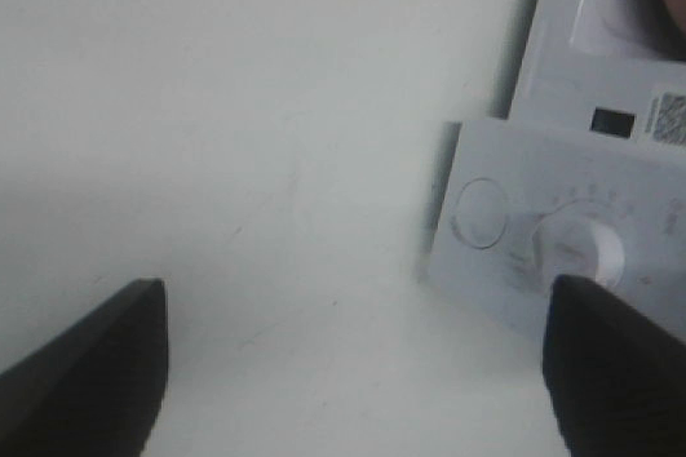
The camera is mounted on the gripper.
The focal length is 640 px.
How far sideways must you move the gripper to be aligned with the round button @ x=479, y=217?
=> I'd say 2.7 inches to the right.
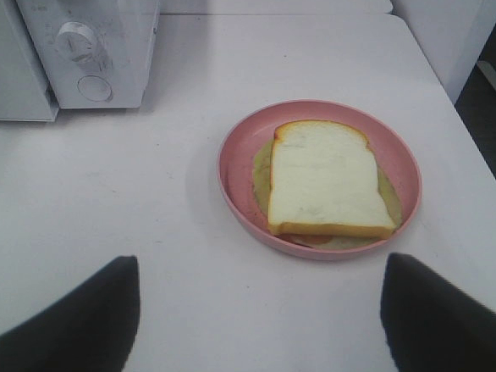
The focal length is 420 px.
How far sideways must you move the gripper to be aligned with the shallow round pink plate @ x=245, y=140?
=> I'd say 0.4 inches to the left.
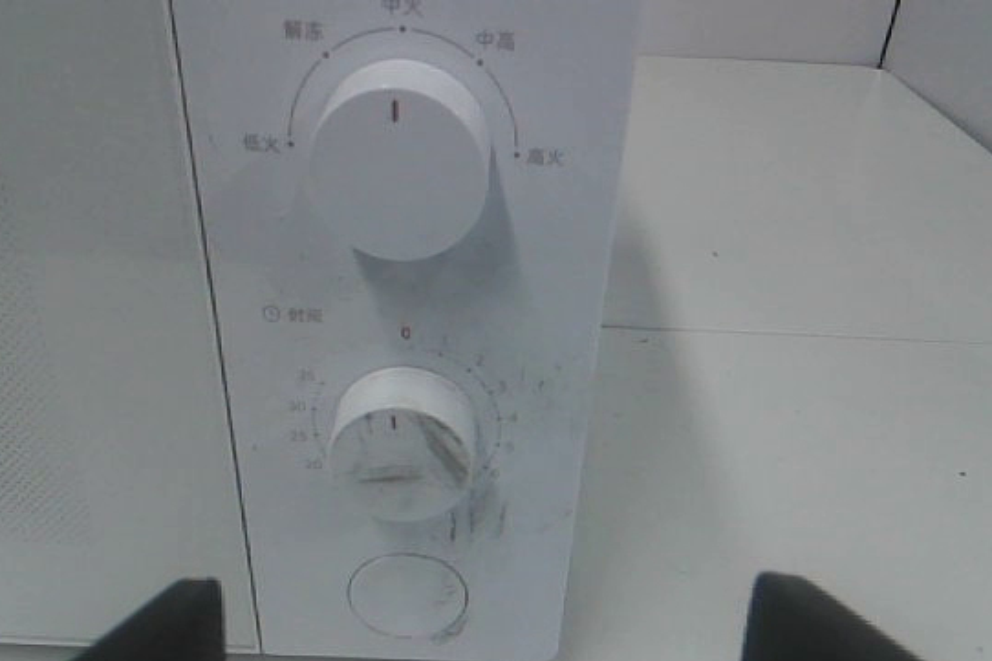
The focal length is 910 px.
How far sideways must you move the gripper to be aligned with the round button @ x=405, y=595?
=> I'd say 0.8 inches to the left.
